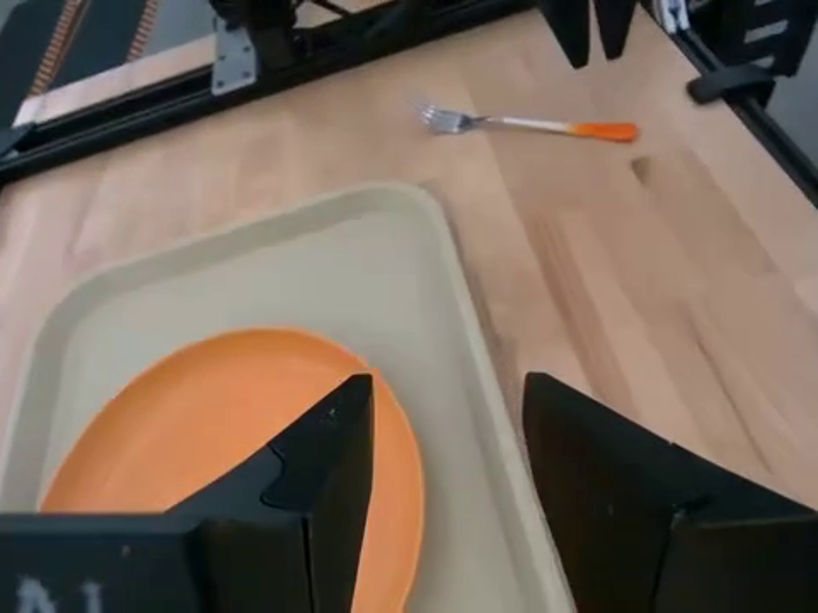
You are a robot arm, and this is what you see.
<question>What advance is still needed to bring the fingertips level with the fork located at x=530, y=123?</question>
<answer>16.6 in.</answer>
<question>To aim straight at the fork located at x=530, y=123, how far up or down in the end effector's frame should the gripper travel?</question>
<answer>1.8 in up.</answer>
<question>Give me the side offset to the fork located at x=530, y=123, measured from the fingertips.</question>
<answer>4.1 in to the right.</answer>
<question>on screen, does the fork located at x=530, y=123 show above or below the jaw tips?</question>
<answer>Above.</answer>
